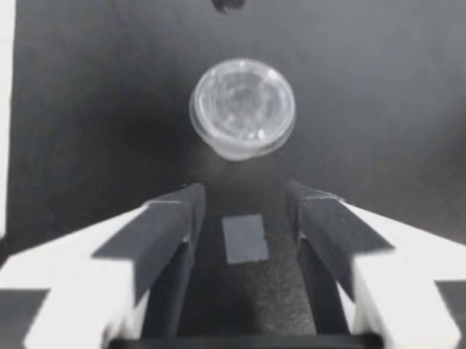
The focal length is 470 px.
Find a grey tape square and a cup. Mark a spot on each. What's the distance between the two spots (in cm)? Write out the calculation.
Grey tape square: at (244, 238), depth ~ 20.9 cm
Cup: at (242, 109), depth ~ 22.3 cm
Gap across the image ~ 6.0 cm
Depth gap = 22.3 - 20.9 = 1.4 cm
Distance = sqrt(gap across the image**2 + depth gap**2) = sqrt(6.0**2 + 1.4**2) = 6.2 cm
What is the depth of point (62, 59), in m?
0.228
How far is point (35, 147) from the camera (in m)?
0.210
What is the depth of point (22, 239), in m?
0.196
